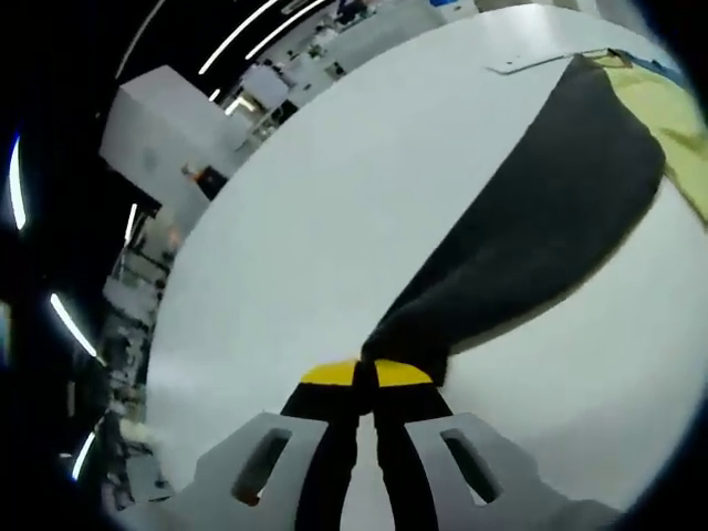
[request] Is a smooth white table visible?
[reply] Yes
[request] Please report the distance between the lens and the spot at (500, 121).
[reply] The camera is 166 mm from the spot at (500, 121).
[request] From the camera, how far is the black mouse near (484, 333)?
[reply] This image doesn't seem to have a black mouse in it.
